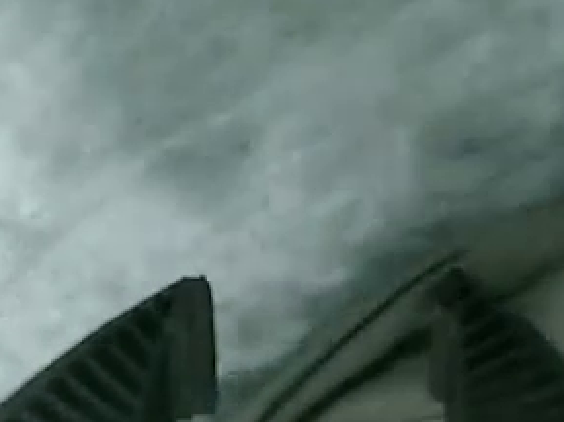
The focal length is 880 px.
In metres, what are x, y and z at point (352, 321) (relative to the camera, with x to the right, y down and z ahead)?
(0.011, 0.017, 0.141)

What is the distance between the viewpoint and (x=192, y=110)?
12.8 centimetres

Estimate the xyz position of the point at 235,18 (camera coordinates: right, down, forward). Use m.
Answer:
(-0.007, -0.027, 0.121)

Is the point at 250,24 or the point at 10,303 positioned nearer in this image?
the point at 250,24

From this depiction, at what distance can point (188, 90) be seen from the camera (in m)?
0.126

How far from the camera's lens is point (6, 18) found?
12.0 centimetres

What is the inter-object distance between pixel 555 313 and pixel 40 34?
8.6cm

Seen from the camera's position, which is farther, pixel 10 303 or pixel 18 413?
pixel 10 303

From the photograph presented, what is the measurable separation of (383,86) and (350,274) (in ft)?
0.105

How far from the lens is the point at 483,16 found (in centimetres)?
12.2

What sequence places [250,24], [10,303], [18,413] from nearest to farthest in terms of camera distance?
[18,413]
[250,24]
[10,303]

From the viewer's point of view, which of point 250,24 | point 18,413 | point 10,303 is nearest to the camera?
point 18,413

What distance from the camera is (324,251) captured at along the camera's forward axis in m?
0.140

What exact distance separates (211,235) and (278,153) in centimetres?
1.7

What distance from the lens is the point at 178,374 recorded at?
0.395 ft

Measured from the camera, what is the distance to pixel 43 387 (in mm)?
105

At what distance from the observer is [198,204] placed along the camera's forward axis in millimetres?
135

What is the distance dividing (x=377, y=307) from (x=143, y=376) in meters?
0.045

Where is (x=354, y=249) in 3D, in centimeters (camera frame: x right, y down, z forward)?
(1.1, 0.6, 14.0)

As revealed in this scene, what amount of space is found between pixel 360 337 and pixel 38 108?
6.0 centimetres

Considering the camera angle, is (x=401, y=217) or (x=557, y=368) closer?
(x=557, y=368)

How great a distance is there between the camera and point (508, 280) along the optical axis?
0.449ft
